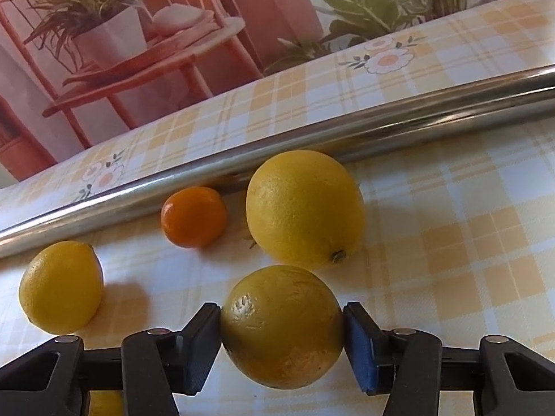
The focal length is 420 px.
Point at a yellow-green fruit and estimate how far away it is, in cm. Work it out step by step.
Location: (302, 202)
Edges: (246, 209), (363, 209)
Span in the image = 363 - 246 = 117 px
True span ≈ 5.3 cm
Distance = focal length · true span / span in the image = 420 · 5.3 / 117 = 19.0 cm
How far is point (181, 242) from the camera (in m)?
0.245
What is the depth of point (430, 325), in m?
0.167
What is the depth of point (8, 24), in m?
0.594
